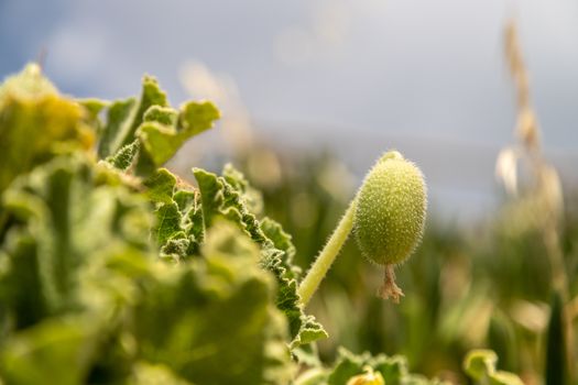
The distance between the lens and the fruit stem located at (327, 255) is 49.9cm.
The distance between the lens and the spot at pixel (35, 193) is 35.6cm.
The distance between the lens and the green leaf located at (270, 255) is 46.2cm.
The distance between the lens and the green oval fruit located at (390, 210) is 49.1cm.
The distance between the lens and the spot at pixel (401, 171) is 50.4cm.
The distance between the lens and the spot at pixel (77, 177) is 36.3cm.
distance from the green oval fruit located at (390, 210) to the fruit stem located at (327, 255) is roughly 2.9cm
